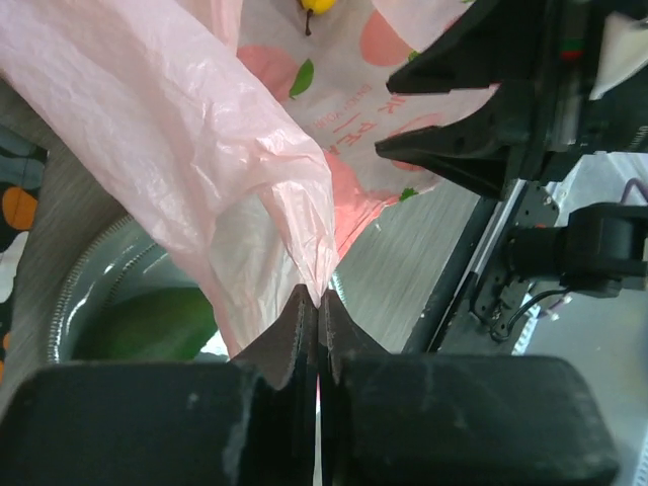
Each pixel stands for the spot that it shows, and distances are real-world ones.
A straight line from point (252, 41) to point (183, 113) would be 238 mm long.
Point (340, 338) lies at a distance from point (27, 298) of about 259 mm.
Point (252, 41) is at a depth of 339 mm.
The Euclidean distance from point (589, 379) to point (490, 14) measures 574 mm.
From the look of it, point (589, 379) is 562 mm from the camera.
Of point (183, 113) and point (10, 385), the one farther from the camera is point (10, 385).
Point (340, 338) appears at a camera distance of 92 mm.
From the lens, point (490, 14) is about 176 mm away.
